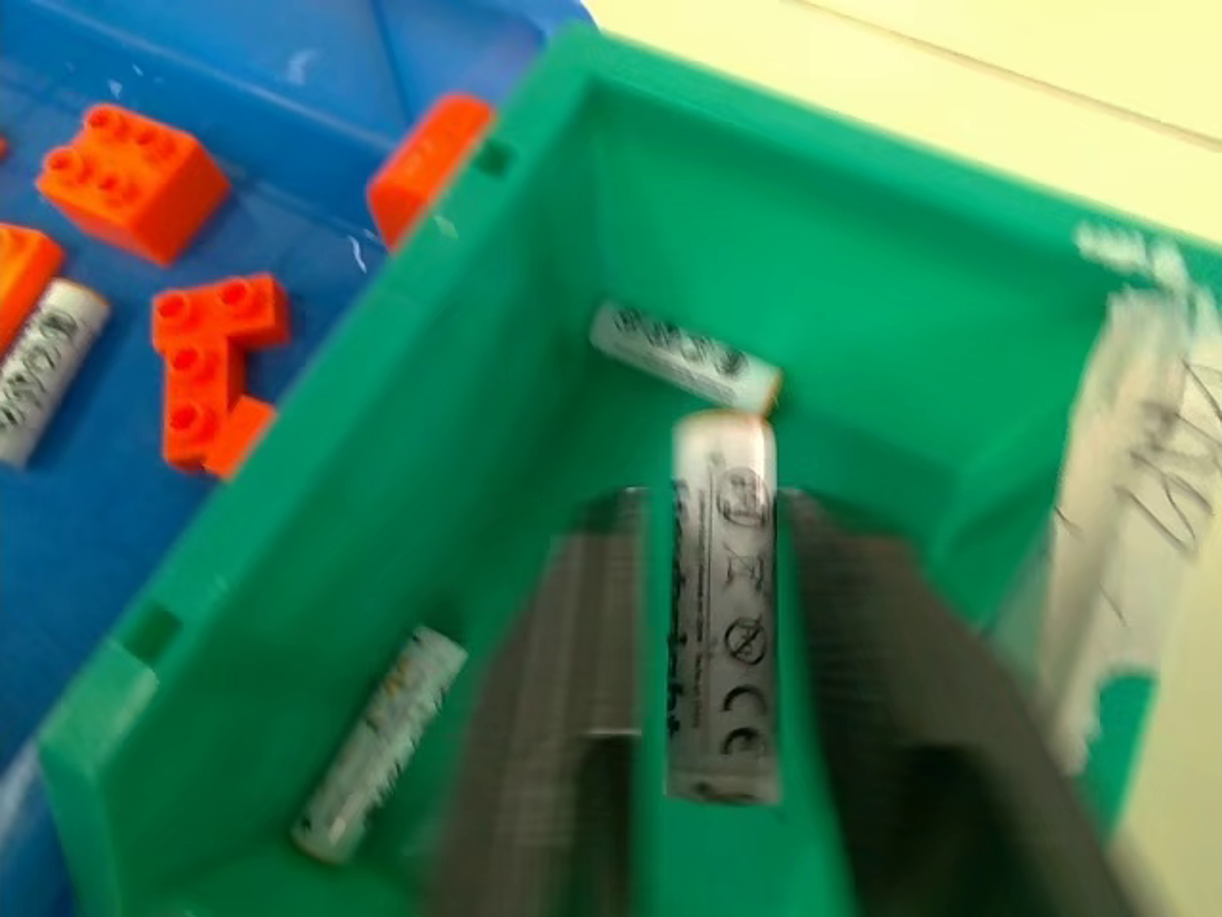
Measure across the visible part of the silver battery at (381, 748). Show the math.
Physical size ≈ 1.4 cm
Edges: (352, 730), (405, 763)
Apparent size = √((405 - 352)² + (763 - 730)²) = 62 px
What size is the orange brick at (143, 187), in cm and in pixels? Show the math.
Physical size ≈ 4.2 cm
Edges: (79, 135), (197, 232)
Apparent size = √((197 - 79)² + (232 - 135)²) = 153 px
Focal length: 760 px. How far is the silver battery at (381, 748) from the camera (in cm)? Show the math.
Distance from the camera = focal length · physical size / apparent size = 760 · 1.4 / 62 = 17.2 cm
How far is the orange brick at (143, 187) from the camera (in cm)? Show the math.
Distance from the camera = focal length · physical size / apparent size = 760 · 4.2 / 153 = 20.9 cm
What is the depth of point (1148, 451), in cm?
10.4
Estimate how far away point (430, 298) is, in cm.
12.1
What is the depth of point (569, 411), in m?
0.196
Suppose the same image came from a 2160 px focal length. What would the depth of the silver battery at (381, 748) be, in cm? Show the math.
Distance from the camera = focal length · physical size / apparent size = 2160 · 1.4 / 62 = 48.8 cm
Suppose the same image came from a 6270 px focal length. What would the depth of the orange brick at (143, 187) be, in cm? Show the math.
Distance from the camera = focal length · physical size / apparent size = 6270 · 4.2 / 153 = 172.1 cm
